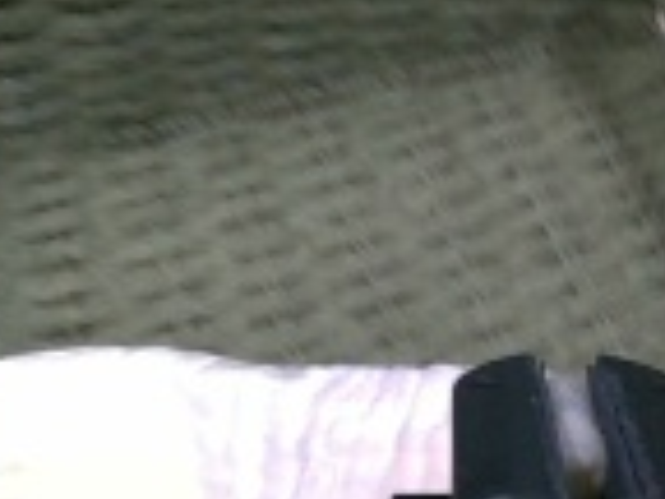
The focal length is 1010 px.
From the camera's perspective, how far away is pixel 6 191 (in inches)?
11.27

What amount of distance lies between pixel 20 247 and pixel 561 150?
0.151 meters

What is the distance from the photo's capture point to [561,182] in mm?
286

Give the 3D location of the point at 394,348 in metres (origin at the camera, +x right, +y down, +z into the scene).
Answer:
(0.016, 0.025, 0.255)

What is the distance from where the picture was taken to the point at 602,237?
273 millimetres

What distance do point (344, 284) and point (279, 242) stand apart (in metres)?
0.022

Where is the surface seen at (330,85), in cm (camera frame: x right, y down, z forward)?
(0.1, -4.8, 30.6)

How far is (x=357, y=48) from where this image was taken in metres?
0.299

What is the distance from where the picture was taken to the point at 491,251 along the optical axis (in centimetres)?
27.2

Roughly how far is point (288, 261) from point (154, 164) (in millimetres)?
50

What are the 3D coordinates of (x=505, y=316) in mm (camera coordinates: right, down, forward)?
(46, 17, 259)

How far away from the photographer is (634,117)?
301 mm

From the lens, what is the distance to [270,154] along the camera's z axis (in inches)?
11.58

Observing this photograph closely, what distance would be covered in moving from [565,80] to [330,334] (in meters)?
0.116

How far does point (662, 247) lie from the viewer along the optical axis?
271 mm

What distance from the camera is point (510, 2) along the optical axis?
300 mm

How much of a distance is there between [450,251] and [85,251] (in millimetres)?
96
